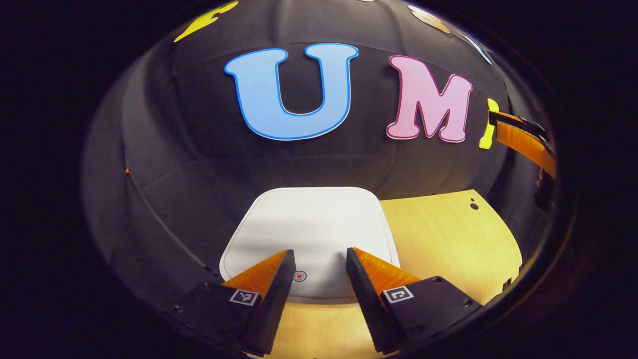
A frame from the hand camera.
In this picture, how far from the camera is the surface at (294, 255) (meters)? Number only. 0.156
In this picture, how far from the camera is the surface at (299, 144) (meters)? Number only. 0.454
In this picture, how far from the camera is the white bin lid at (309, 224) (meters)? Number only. 0.197
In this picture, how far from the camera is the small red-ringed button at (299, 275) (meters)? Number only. 0.133
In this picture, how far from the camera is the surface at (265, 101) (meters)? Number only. 0.351
